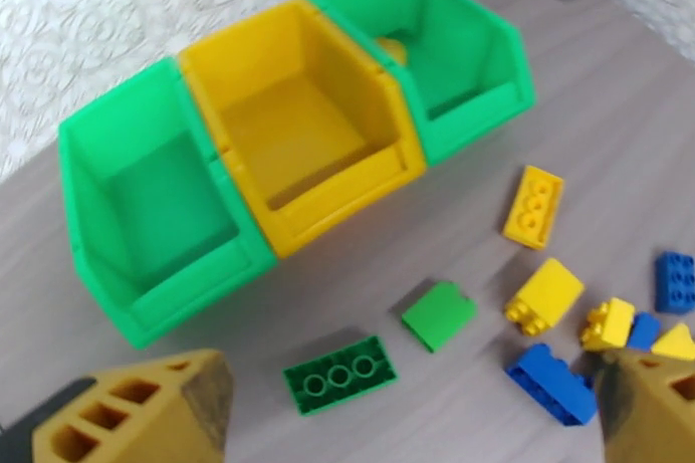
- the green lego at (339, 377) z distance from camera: 23.2 centimeters
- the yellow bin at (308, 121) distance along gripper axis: 27.6 centimeters
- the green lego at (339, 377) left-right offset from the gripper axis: left by 4.1 centimeters
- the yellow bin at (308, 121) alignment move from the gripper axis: left by 8.2 centimeters / down by 3.4 centimeters
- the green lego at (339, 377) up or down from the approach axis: down
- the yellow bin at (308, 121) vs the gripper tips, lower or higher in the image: higher
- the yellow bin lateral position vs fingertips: left by 8.2 centimeters
